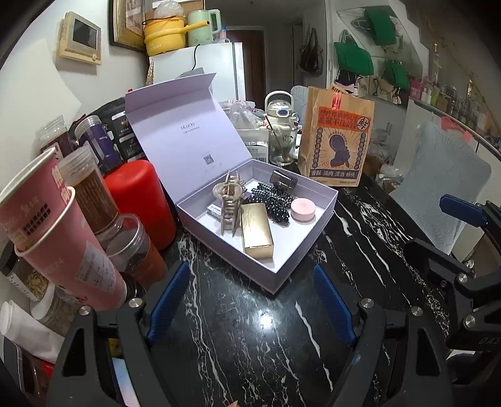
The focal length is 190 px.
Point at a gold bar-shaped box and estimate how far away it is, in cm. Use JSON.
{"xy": [256, 234], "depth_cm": 29.9}
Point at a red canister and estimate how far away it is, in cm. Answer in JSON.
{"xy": [134, 185], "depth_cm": 24.0}
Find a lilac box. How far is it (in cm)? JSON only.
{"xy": [183, 130], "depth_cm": 35.9}
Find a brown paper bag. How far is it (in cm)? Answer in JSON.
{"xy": [338, 120], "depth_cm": 34.6}
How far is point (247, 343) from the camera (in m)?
0.209
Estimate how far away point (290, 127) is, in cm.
54.4
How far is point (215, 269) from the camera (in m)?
0.300
